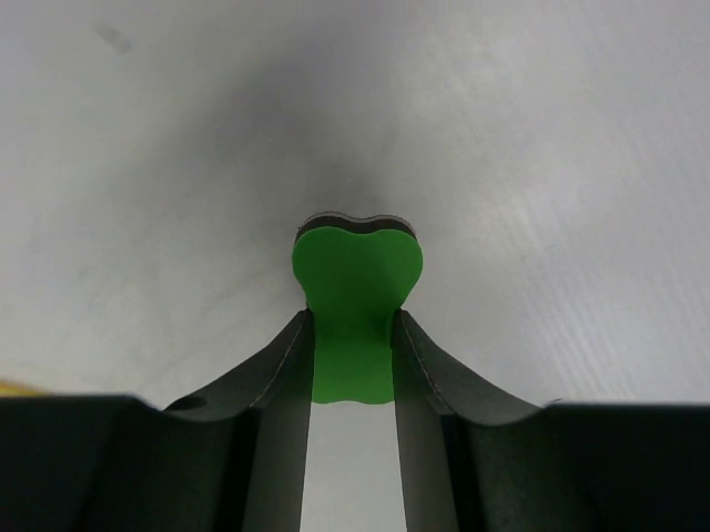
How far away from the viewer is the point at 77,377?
0.23 m

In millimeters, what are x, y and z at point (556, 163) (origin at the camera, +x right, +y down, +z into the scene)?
(77, -42, 166)

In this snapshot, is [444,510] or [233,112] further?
[233,112]

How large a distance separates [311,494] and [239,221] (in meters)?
0.17

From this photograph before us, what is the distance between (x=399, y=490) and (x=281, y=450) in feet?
0.63

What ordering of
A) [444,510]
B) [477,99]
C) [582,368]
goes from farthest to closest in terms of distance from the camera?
[582,368] > [477,99] > [444,510]

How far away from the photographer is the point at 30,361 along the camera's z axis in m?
0.22

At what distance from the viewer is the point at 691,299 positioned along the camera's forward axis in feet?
0.61

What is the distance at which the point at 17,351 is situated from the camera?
22.2 cm

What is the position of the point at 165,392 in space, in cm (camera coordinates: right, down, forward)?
(-10.1, 6.4, 22.9)

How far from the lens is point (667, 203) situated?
0.555 ft

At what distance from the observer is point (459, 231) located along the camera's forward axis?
181mm

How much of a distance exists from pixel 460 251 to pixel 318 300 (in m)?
0.07

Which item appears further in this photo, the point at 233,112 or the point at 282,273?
the point at 282,273

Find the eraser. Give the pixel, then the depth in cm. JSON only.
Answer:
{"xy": [355, 277], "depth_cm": 14.2}

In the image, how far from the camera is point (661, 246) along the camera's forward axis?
0.18 meters

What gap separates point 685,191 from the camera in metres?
0.17

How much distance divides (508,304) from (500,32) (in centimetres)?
10.9
